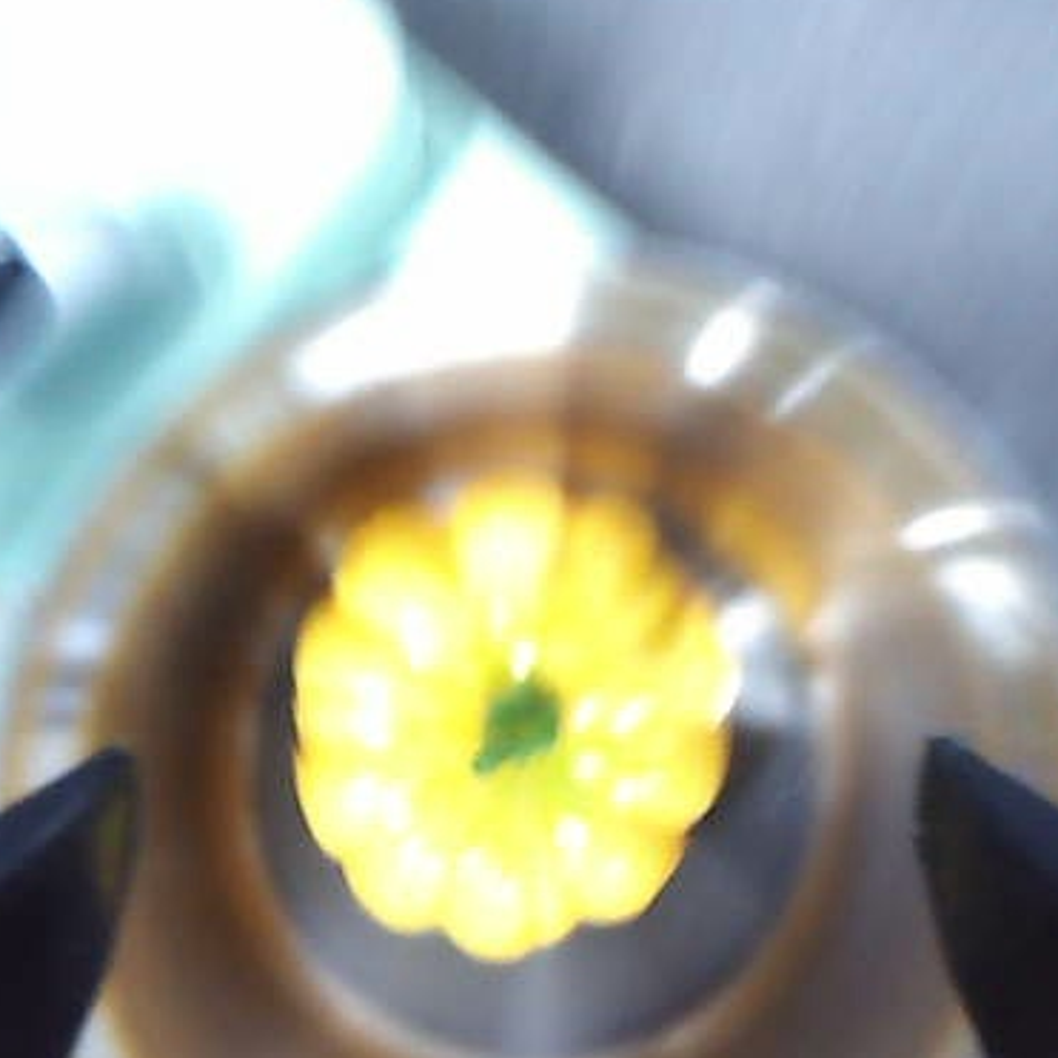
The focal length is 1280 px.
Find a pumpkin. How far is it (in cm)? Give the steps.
Pixel: (509, 742)
Endpoints: (516, 477), (516, 959)
Size in pixels = 959 - 477 = 482 px
Physical size ~ 8.0 cm
Depth = focal length * physical size / size in pixels = 1280 * 8.0 / 482 = 21.2 cm
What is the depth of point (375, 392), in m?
0.181
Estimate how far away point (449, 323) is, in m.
0.180
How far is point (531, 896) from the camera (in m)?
0.212
